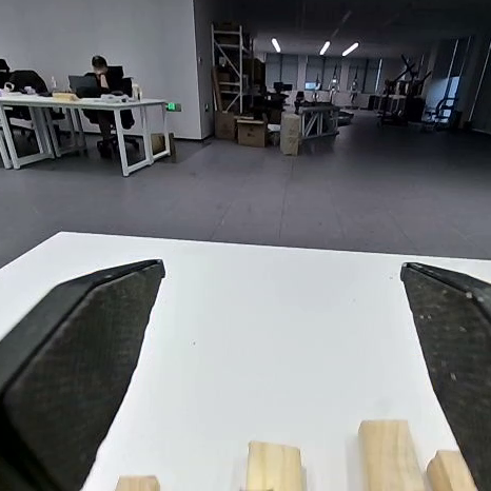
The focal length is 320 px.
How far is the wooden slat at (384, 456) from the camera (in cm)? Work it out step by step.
Physical size ≈ 3.5 cm
Edge pixels: (364, 460), (414, 452)
Size in the image = √((414 - 364)² + (460 - 452)²) = 51 px
Distance = focal length · physical size / size in the image = 320 · 3.5 / 51 = 22.0 cm
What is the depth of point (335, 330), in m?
0.362
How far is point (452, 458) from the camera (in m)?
0.214
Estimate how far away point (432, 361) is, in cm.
8.5
